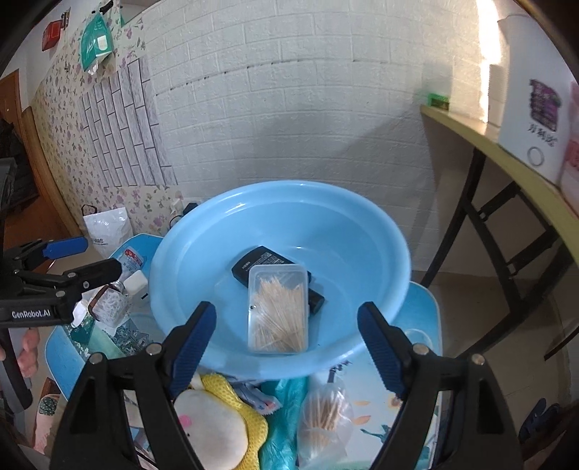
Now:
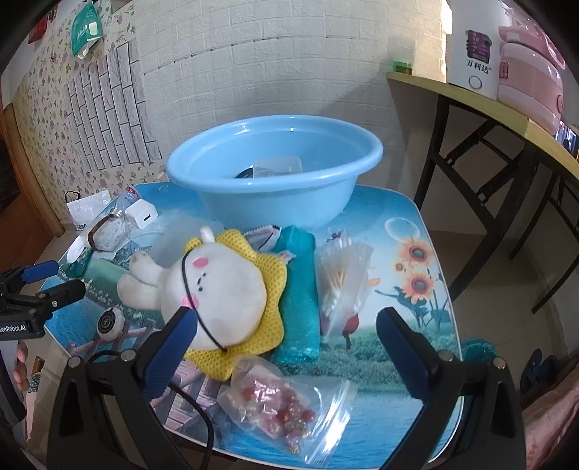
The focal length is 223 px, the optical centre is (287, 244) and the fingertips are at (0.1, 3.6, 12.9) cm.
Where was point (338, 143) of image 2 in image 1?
[357, 230]
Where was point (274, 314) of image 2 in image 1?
[252, 461]
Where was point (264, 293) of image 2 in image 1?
[245, 441]
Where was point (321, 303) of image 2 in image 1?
[299, 449]
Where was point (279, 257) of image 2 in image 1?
[264, 411]
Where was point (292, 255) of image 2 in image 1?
[278, 405]
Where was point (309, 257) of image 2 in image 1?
[298, 403]
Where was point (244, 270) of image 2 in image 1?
[228, 422]
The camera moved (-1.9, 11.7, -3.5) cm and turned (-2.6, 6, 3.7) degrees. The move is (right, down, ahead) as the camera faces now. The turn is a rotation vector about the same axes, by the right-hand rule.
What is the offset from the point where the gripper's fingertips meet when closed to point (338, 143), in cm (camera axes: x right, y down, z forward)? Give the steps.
In image 1: (357, 230)
Lens distortion: too large to triangulate
Depth ≈ 29.8 cm
Right of the camera ≈ 7.6 cm
Down from the camera ≈ -14.8 cm
Offset = (right, down, depth) - fingertips = (7.6, -14.8, 29.8) - (0.1, 3.6, 12.9) = (7.5, -18.4, 16.9) cm
Between the fingers? no
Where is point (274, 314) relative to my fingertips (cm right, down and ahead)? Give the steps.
In image 1: (252, 461)
Lens distortion: too large to triangulate
Depth ≈ 14.7 cm
Right of the camera ≈ -0.9 cm
Down from the camera ≈ 4.9 cm
Offset = (right, down, depth) - fingertips = (-0.9, 4.9, 14.7) - (0.1, 3.6, 12.9) = (-1.0, 1.3, 1.8) cm
Between the fingers? maybe
